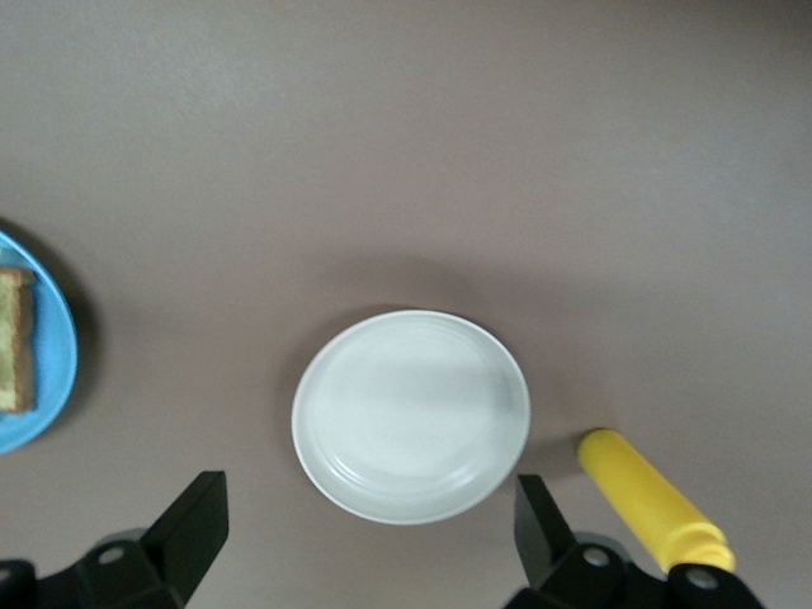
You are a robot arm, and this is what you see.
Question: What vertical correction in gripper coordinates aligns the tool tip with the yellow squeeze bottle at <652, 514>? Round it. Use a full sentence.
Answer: The up/down offset of the yellow squeeze bottle at <652, 514> from the tool axis, in gripper coordinates, is 12 cm down.

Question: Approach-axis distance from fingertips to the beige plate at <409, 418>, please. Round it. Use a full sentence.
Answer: The forward offset of the beige plate at <409, 418> from the gripper's fingertips along the tool axis is 26 cm.

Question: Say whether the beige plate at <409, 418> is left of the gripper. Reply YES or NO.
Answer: NO

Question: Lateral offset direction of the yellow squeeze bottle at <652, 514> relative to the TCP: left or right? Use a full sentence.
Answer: To grasp the yellow squeeze bottle at <652, 514>, the jaws have to slide right.

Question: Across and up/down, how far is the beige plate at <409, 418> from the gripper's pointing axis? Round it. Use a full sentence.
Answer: To line the gripper up with the beige plate at <409, 418> in its own frame, it should move 1 cm right and 7 cm down.

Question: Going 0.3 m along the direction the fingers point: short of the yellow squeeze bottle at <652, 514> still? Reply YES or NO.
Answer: NO

